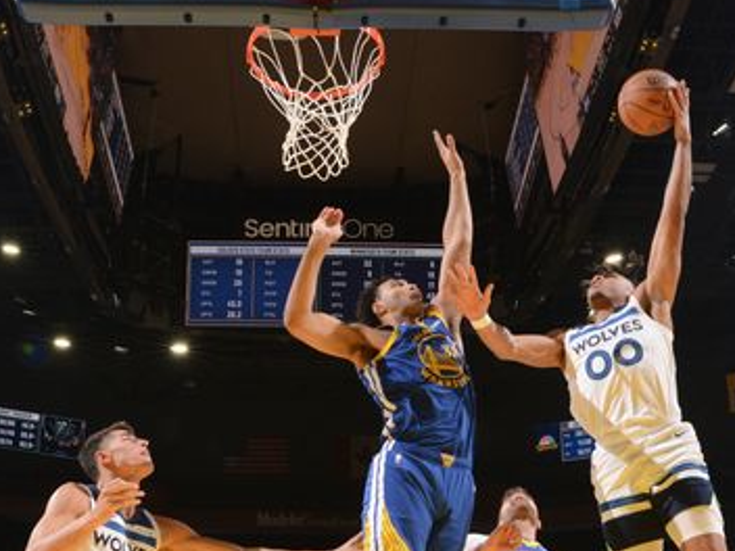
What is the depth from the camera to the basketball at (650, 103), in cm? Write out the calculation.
Edges: (646, 68), (646, 138)
Actual size across the line of sight ≈ 32.2 cm
Size in pixels = 138 − 68 = 70 px
Focal length ≈ 1200 px
Depth = focal length × actual size / size in pixels = 1200 × 32.2 / 70 = 552.0 cm
